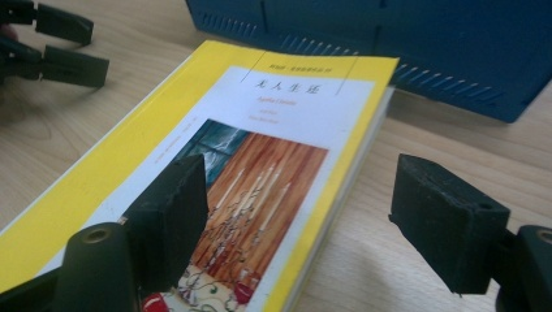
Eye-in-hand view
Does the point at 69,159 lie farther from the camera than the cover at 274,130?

Yes

